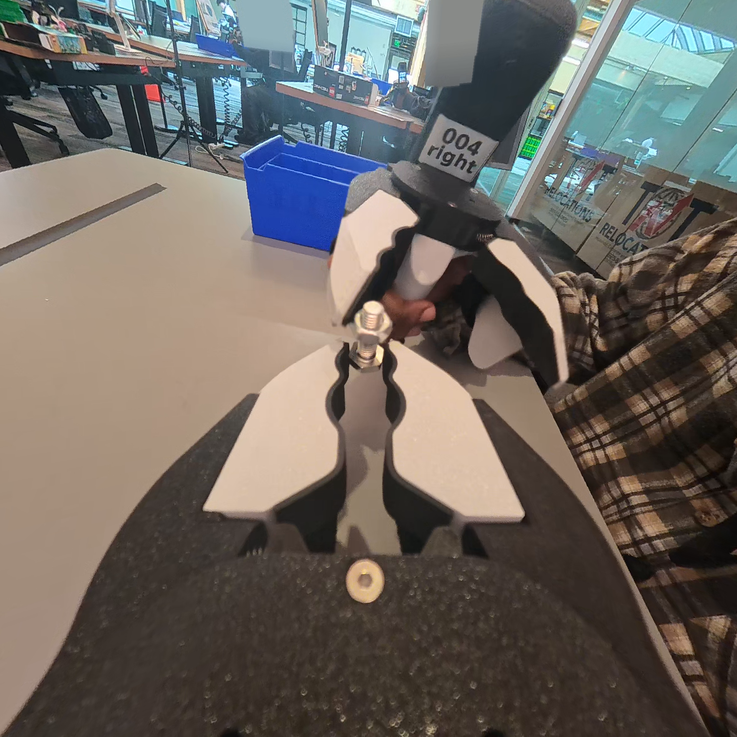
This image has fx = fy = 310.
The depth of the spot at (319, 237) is 0.5 m.
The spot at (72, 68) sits 1.6 m from the camera.
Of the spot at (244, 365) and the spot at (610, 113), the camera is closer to the spot at (244, 365).
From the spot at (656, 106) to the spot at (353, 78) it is 3.2 m.
